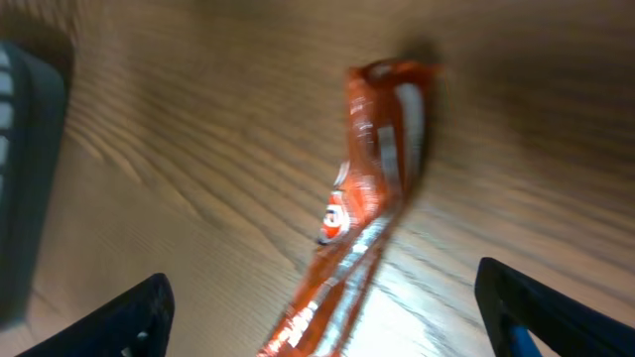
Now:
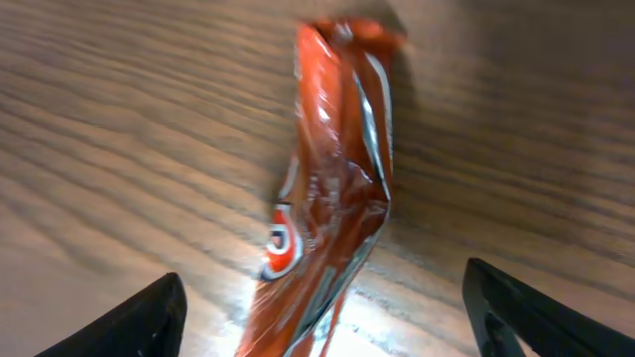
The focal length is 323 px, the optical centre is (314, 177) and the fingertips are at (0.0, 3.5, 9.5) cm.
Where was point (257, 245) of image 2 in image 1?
[318, 218]
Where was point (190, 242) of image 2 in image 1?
[273, 212]
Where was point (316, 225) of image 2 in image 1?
[358, 207]
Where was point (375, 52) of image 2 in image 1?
[409, 82]
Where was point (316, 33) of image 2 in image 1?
[356, 77]
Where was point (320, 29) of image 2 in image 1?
[360, 73]
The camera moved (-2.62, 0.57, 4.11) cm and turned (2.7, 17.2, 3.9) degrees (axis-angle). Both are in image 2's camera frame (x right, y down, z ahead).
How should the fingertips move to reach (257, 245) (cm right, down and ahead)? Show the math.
In image 1: (318, 218)
Lens distortion: small
Corrected for the turn = (318, 218) rotated by (-2.7, -17.2, -3.9) degrees = (222, 239)
Parallax in x = 222 − 257 = -35 px
Pixels from centre = 222 − 314 = -92 px
Depth = (focal length × move right − pixels from centre × move ahead) ÷ parallax = (323 × (-2.62) − (-92) × 4.11) ÷ (-35) = (-846.26 − (-378.12)) ÷ (-35) = -468.14 ÷ (-35) = 13.4 cm
Right of the camera = (x − centre x) × depth ÷ focal length = (257 − 314) × 13.4 ÷ 323 = -2.4 cm
Down from the camera = (y − centre y) × depth ÷ focal length = (245 − 177) × 13.4 ÷ 323 = 2.8 cm
Offset = (right, down, depth) − fingertips = (-2.4, 2.8, 13.4) − (0.0, 3.5, 9.5) = (-2.4, -0.7, 3.9) cm
Would closing now pinch that exact spot? no
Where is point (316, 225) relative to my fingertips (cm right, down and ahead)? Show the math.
In image 1: (358, 207)
Lens distortion: small
Corrected for the turn = (358, 207) rotated by (-2.7, -17.2, -3.9) degrees = (263, 223)
Parallax in x = 263 − 316 = -53 px
Pixels from centre = 263 − 314 = -51 px
Depth = (focal length × move right − pixels from centre × move ahead) ÷ parallax = (323 × (-2.62) − (-51) × 4.11) ÷ (-53) = (-846.26 − (-209.61)) ÷ (-53) = -636.65 ÷ (-53) = 12.0 cm
Right of the camera = (x − centre x) × depth ÷ focal length = (316 − 314) × 12.0 ÷ 323 = 0.1 cm
Down from the camera = (y − centre y) × depth ÷ focal length = (225 − 177) × 12.0 ÷ 323 = 1.8 cm
Offset = (right, down, depth) − fingertips = (0.1, 1.8, 12.0) − (0.0, 3.5, 9.5) = (0.1, -1.7, 2.5) cm
Would closing now pinch that exact spot? no
